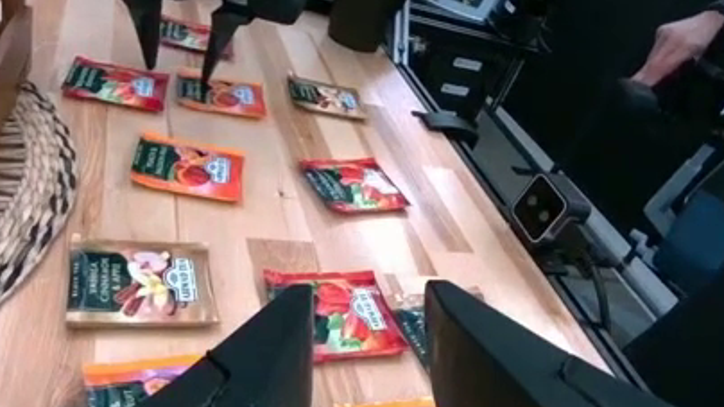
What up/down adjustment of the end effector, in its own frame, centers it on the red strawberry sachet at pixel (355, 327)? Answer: 12.3 centimetres down
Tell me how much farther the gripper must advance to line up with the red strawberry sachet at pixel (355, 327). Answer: roughly 19.6 centimetres
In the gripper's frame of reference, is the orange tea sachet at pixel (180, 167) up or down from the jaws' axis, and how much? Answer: 5.5 centimetres down
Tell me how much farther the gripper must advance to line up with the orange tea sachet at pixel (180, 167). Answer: roughly 29.2 centimetres
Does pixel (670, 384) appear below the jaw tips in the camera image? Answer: yes
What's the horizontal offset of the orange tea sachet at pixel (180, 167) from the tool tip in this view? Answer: 10.9 centimetres to the left
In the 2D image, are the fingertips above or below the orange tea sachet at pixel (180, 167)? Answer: below
